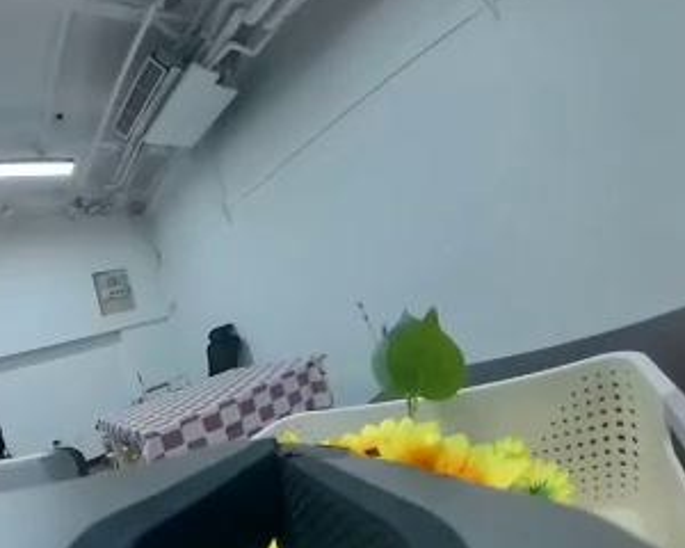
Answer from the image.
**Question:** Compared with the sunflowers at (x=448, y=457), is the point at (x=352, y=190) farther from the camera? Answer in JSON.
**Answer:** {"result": true}

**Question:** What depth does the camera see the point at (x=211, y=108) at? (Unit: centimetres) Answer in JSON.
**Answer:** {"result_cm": 249.2}

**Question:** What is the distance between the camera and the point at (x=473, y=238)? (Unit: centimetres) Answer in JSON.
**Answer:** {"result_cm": 181.0}

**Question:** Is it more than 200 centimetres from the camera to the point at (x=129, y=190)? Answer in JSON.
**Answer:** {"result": true}

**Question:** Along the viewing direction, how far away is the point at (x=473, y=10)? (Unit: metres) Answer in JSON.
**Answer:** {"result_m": 1.542}

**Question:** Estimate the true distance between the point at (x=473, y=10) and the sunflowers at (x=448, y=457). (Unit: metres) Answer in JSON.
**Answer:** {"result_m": 2.106}

